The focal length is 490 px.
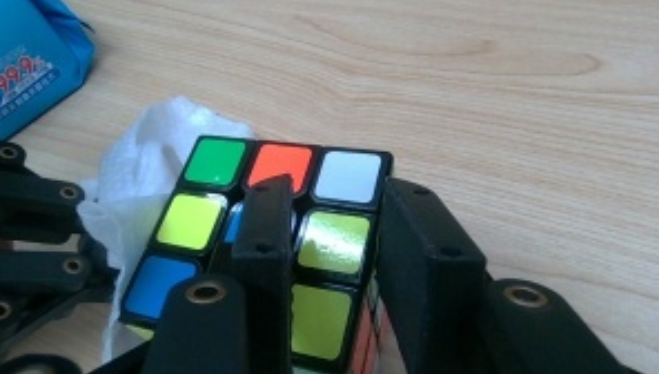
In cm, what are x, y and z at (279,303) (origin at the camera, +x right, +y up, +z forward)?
(-0.8, -1.8, 7.3)

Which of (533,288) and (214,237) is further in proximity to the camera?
(214,237)

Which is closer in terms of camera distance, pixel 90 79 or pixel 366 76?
pixel 366 76

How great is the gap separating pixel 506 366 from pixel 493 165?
0.13 m

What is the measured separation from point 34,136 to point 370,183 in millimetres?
207

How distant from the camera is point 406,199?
0.291 feet

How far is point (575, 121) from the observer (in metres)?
0.19

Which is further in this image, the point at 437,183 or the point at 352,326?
the point at 437,183

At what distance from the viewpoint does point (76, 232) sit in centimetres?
14.8

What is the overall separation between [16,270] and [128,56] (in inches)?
6.80

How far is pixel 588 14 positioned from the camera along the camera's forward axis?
0.722 feet

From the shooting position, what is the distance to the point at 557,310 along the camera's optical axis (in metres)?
0.07

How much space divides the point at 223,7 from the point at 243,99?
7.7 cm

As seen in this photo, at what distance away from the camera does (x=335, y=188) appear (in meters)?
0.10

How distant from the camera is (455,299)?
0.243 ft

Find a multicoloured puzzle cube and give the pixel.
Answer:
(335, 243)

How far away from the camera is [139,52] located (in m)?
0.26

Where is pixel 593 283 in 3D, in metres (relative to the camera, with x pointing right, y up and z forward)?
(0.080, -0.030, 0.153)
